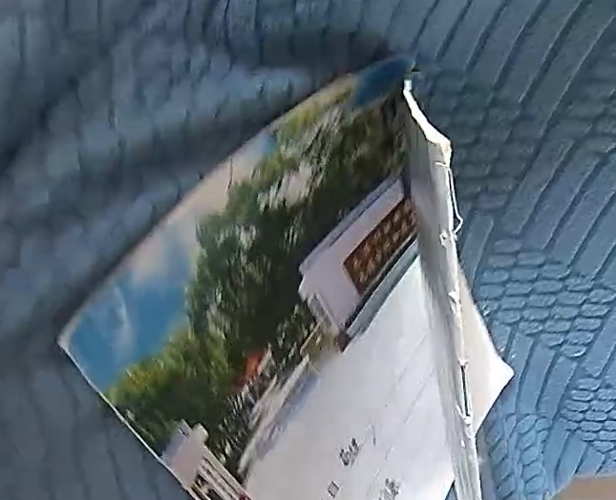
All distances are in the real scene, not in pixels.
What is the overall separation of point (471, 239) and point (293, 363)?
116 millimetres

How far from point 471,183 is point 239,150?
11.3 centimetres

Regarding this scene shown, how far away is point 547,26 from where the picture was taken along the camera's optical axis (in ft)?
0.711

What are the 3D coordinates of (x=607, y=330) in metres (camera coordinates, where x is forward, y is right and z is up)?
(0.322, 0.144, -0.037)

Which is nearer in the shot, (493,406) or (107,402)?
(107,402)

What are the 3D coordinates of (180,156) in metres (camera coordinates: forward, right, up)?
(0.232, -0.043, 0.031)

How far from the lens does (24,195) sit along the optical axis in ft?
0.641

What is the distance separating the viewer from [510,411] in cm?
37.4

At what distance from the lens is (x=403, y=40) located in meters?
0.249

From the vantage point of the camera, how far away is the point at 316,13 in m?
0.234

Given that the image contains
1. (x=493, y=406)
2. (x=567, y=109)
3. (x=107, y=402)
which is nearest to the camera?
(x=107, y=402)

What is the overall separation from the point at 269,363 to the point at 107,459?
7.1 centimetres

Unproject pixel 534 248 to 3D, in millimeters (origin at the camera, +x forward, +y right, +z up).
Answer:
(313, 102, 2)

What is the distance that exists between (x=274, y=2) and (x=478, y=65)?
3.03 inches

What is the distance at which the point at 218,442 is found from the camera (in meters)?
0.236

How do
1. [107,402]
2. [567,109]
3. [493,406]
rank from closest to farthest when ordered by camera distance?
[107,402]
[567,109]
[493,406]

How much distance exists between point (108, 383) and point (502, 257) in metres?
0.194

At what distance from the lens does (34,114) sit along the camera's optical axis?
0.651 feet

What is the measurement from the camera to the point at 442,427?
32.4 cm

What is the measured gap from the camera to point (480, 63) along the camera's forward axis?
248 millimetres

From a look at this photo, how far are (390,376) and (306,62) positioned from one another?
134mm

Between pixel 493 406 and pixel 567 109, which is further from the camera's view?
pixel 493 406
